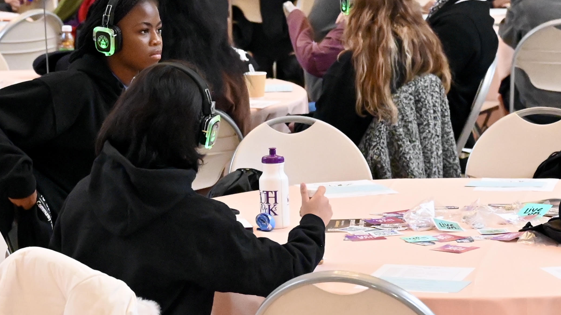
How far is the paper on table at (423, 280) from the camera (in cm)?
390.0
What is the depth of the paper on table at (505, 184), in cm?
498.0
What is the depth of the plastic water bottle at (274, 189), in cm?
431.2
